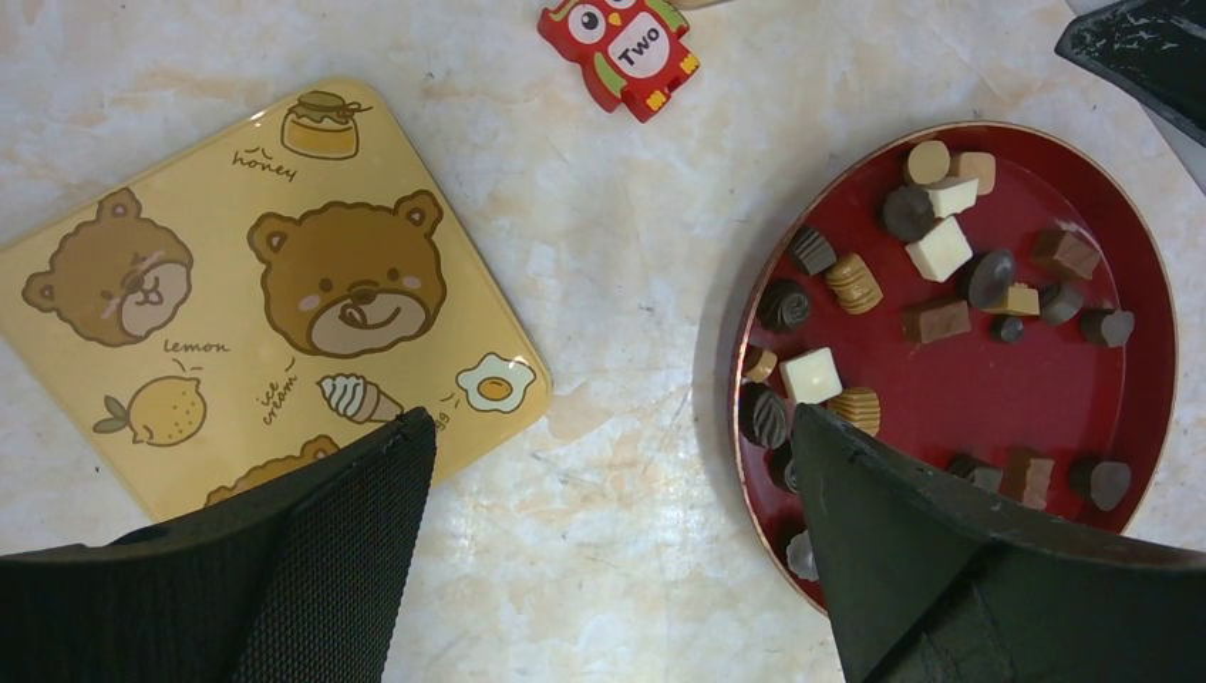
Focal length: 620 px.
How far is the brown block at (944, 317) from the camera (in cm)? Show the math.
True size ≈ 3.7 cm
Edge pixels: (903, 328), (968, 312)
Size in pixels = √((968 - 903)² + (328 - 312)²) = 67 px
Distance from the camera = focal length · true size / size in pixels = 620 · 3.7 / 67 = 34.2 cm
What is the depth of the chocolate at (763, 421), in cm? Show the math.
True size ≈ 3.4 cm
Edge pixels: (763, 384), (763, 447)
Size in pixels = 447 - 384 = 63 px
Distance from the camera = focal length · true size / size in pixels = 620 · 3.4 / 63 = 33.5 cm
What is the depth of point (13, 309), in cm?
24.7
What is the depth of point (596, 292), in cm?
31.7
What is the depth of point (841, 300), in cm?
33.6
